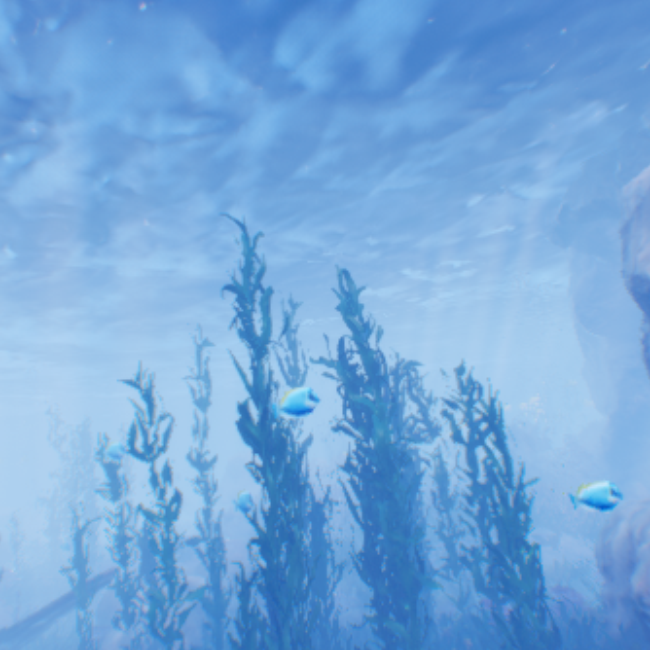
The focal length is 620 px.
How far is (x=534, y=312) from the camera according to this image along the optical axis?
46976mm

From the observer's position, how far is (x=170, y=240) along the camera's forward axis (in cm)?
2191

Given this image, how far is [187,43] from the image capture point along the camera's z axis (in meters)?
11.7

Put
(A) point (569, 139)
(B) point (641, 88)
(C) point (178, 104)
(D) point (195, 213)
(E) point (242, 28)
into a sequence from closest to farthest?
(E) point (242, 28) < (C) point (178, 104) < (B) point (641, 88) < (A) point (569, 139) < (D) point (195, 213)

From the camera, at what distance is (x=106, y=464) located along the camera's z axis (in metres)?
13.9

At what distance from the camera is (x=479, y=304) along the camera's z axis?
41.1 m

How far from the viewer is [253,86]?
1332cm

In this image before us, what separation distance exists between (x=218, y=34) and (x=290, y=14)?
4.59 feet

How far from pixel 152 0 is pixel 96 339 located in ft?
94.5

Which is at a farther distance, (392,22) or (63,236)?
(63,236)

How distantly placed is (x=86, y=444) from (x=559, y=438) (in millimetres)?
48935

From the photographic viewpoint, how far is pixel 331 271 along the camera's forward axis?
93.6ft

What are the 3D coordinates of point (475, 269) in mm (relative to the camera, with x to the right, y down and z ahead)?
(7702, -2870, 31616)

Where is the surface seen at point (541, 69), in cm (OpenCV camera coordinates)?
(494, -584, 1402)

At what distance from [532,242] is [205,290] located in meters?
15.1

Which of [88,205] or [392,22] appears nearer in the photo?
[392,22]

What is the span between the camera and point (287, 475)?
9.56 meters

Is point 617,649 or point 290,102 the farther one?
point 290,102

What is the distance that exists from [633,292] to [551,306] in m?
35.9

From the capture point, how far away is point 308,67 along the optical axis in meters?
12.9

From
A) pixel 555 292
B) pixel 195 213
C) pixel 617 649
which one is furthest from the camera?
pixel 555 292

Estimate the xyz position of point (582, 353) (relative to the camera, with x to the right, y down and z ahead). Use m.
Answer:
(13.79, 1.46, 33.13)

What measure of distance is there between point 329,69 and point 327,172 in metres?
5.06
